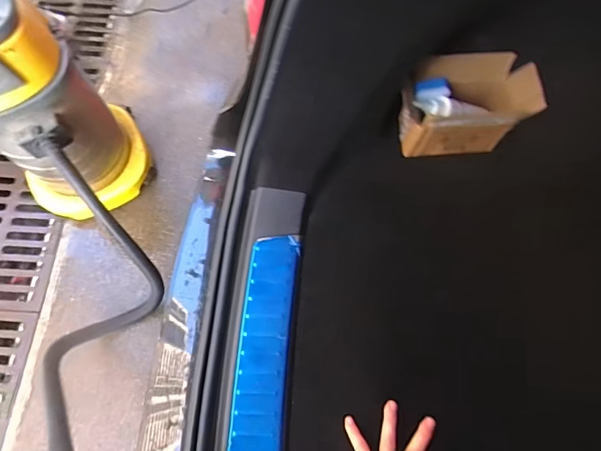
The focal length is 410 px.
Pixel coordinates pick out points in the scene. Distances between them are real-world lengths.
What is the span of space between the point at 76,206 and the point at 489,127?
49.87 inches

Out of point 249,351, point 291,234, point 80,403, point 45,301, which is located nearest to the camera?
point 249,351

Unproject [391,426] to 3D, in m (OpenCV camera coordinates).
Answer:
(0.119, 0.264, 0.540)

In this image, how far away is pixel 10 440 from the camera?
3.721 feet

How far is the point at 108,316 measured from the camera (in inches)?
50.35

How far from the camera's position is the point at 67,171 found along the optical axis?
100.0 cm

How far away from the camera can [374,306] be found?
0.610 m

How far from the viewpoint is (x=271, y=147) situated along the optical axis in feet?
2.048

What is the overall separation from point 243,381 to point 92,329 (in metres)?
0.871

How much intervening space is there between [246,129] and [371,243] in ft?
0.844

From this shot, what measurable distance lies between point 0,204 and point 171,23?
88.4cm

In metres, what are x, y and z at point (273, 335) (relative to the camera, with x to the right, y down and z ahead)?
(-0.037, 0.154, 0.575)

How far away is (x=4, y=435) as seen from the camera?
1137 millimetres

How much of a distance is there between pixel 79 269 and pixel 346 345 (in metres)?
1.051

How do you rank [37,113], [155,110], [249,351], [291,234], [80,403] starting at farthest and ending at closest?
[155,110] > [80,403] > [37,113] > [291,234] > [249,351]

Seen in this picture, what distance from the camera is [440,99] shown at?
0.596m

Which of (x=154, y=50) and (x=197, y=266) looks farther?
(x=154, y=50)

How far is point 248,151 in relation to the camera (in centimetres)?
63.0

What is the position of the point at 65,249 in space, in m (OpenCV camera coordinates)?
(-0.759, 0.077, 1.328)

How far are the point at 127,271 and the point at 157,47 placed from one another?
0.853 metres

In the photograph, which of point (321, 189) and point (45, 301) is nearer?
point (321, 189)

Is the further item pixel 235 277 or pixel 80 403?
pixel 80 403

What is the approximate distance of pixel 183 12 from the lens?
1.537 m
